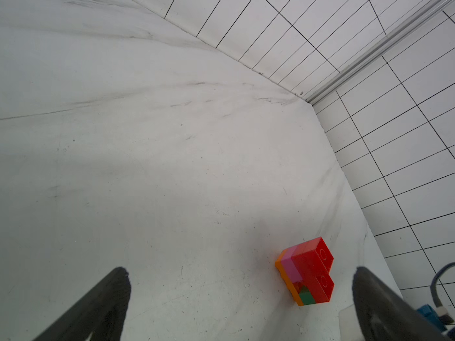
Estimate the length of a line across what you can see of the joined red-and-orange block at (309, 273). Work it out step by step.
Actual size ≈ 7.0 cm
Edge pixels: (287, 286), (333, 261)
Size in pixels = sqrt((333 - 287)^2 + (286 - 261)^2) = 52 px
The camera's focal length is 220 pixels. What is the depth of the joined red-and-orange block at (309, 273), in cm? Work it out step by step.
Distance = focal length * actual size / size in pixels = 220 * 7.0 / 52 = 29.6 cm
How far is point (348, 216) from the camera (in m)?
0.58
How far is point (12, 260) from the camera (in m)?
0.15
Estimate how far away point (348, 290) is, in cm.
41.5
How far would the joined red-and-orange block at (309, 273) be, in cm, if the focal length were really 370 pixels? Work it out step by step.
Distance = focal length * actual size / size in pixels = 370 * 7.0 / 52 = 49.8 cm
